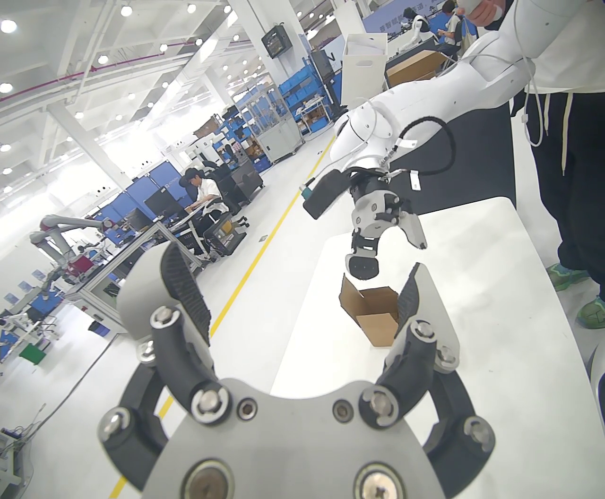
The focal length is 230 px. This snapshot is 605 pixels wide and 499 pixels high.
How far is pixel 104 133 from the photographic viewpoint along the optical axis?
6.087 m

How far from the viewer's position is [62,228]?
2.505 meters

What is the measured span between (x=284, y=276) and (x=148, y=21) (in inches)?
296.82

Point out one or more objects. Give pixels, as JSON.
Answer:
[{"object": "carton", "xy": [373, 312]}, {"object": "black cable", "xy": [452, 146]}]

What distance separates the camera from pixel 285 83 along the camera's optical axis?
19.820 ft

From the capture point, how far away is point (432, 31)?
3.942m

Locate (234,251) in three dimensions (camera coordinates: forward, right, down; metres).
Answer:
(3.271, -0.881, -0.022)

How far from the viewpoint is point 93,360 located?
304.5cm

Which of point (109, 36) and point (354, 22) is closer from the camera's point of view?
point (109, 36)

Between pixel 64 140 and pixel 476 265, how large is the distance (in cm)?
869.1

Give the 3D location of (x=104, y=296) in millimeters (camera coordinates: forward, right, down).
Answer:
(2416, -2125, 487)

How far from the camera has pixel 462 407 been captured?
0.069m

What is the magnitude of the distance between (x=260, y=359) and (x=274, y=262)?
1073mm

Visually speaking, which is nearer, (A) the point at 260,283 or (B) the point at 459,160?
(B) the point at 459,160

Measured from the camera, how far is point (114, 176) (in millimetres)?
5641

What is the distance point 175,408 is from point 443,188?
7.553ft

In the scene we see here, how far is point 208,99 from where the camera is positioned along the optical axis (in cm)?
688.9

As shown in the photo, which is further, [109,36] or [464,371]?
[109,36]
